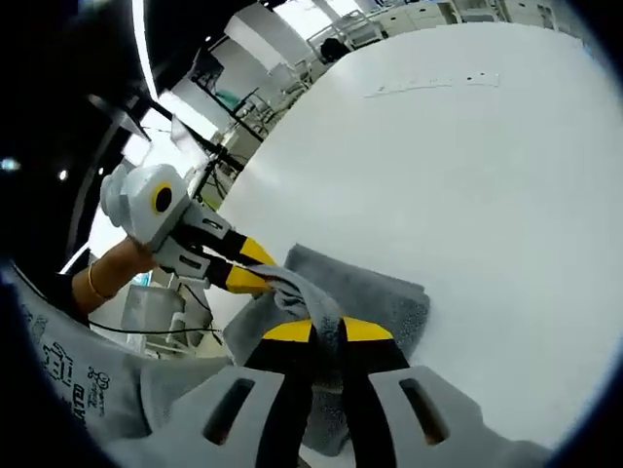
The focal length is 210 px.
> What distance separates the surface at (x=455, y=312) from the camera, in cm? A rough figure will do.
That's 13 centimetres.
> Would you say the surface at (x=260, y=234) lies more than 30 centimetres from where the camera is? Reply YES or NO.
YES.
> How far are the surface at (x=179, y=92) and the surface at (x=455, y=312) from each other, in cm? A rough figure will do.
It's about 526 centimetres.
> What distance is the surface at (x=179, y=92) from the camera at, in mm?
The surface at (x=179, y=92) sits about 2952 millimetres away.
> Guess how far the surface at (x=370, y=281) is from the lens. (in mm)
Its depth is about 171 millimetres.
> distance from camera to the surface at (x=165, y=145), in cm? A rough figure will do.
The depth is 316 centimetres.
